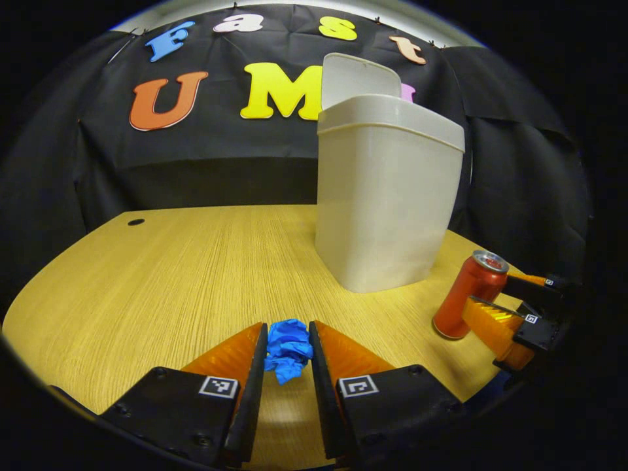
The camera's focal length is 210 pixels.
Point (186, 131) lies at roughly 482 millimeters from the camera.
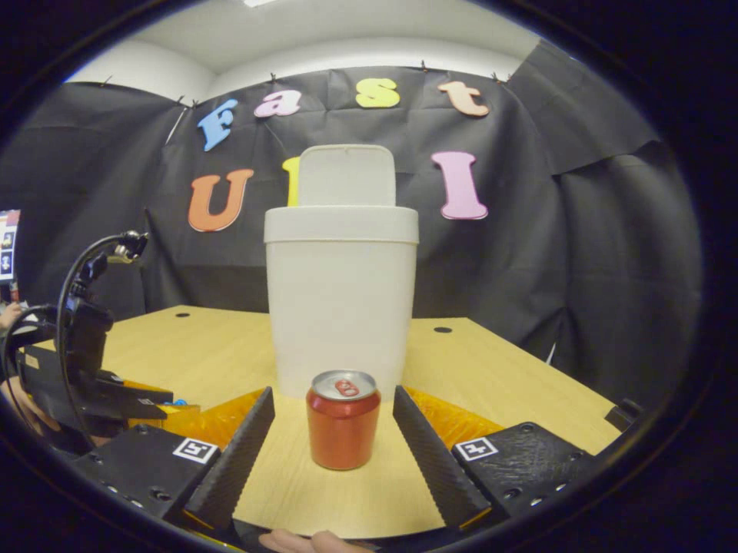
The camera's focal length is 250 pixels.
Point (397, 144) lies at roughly 804 millimeters from the camera.
